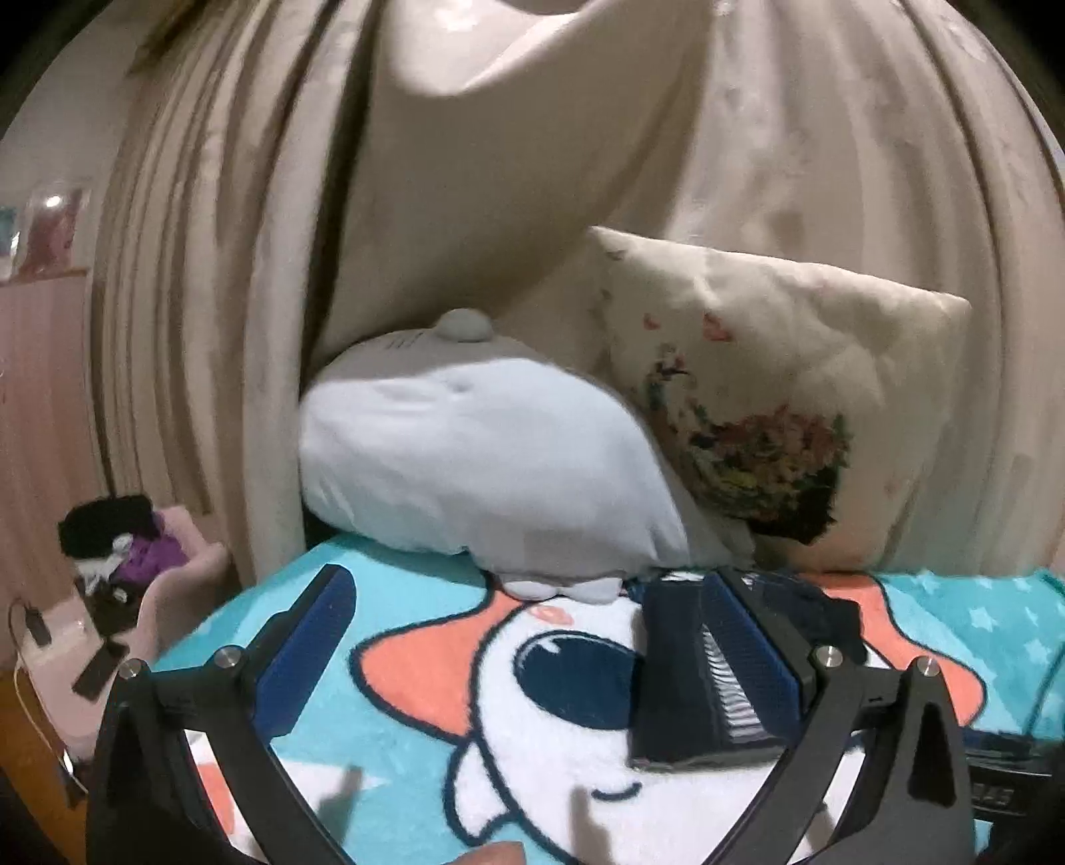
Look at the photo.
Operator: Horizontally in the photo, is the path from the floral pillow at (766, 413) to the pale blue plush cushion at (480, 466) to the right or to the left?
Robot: left
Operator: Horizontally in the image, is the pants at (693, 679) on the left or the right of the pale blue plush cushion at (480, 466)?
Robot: right
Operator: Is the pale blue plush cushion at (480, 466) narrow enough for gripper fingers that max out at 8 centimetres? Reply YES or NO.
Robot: NO
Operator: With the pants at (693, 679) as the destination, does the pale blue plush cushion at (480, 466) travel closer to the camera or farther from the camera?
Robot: closer
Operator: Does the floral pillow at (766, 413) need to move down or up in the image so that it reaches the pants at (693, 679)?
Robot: down
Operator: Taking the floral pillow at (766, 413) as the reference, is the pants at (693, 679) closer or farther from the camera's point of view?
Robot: closer
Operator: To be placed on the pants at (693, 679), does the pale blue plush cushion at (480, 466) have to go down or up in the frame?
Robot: down
